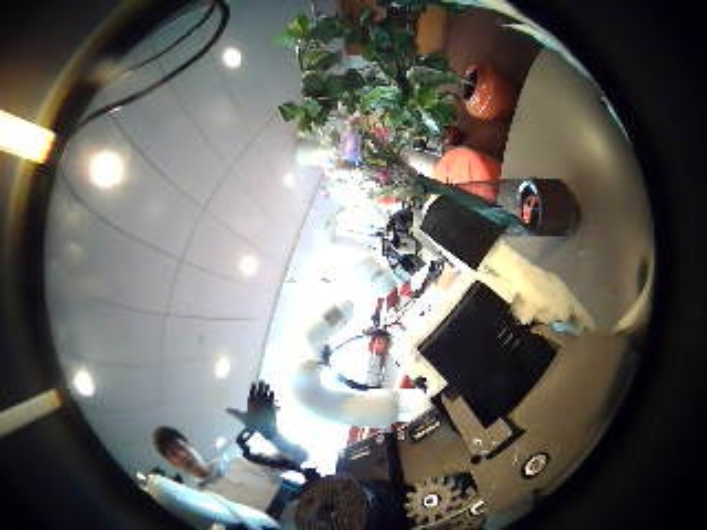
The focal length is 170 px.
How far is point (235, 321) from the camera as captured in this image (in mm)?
2012

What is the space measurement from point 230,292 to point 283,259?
1.30 metres

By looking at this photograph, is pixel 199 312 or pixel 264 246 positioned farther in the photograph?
pixel 264 246

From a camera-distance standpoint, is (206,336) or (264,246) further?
(264,246)

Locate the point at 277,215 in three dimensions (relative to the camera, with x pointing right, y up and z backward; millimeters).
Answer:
(-1238, 795, -2711)

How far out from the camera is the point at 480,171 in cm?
106.2

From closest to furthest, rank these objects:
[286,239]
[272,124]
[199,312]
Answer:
1. [199,312]
2. [272,124]
3. [286,239]

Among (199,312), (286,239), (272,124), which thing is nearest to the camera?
(199,312)

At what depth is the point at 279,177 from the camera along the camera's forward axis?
256.8 cm

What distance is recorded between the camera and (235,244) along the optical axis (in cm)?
192.3

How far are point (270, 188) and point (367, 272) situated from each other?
103.42 inches

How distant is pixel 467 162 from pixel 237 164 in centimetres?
261.0

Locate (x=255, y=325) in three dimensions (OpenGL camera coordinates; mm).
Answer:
(-1545, -1074, -2433)

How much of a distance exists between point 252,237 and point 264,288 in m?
0.89

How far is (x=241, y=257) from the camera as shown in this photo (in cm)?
207.3

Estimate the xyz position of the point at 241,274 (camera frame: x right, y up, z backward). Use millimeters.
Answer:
(-1508, -198, -2110)

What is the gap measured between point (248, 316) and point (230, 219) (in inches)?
58.10

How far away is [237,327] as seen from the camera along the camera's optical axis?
2054 millimetres

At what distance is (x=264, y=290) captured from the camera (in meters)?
2.62

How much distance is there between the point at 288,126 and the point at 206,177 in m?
1.93

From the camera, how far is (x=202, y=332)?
4.753 ft

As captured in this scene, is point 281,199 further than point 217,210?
Yes

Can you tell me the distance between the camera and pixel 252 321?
2.38 meters
